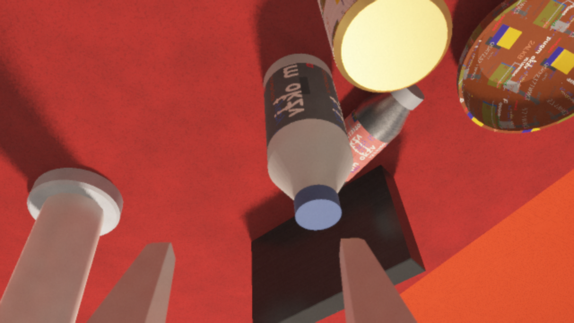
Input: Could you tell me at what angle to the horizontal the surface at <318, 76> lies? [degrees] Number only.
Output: 90
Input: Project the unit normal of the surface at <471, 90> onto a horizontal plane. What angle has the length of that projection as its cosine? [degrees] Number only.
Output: 43
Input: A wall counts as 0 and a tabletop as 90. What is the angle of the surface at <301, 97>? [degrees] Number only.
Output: 0
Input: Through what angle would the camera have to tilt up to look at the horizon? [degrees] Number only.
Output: 47
